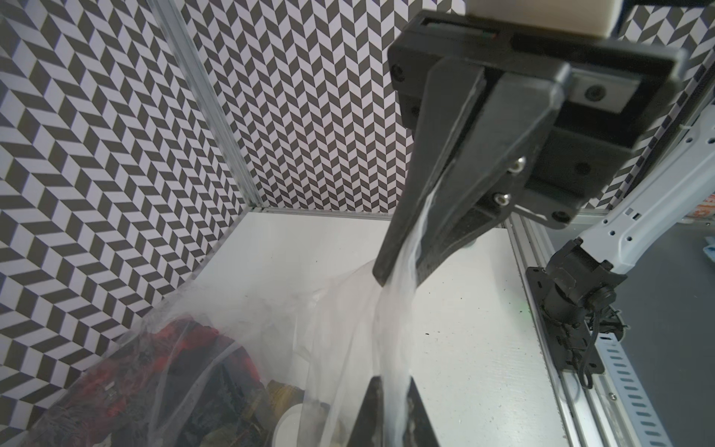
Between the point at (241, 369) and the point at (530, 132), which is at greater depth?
the point at (241, 369)
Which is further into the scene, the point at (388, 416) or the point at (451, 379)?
the point at (451, 379)
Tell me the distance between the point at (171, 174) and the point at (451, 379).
0.636 m
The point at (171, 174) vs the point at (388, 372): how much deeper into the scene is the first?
0.432 m
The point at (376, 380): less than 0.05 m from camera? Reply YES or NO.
NO
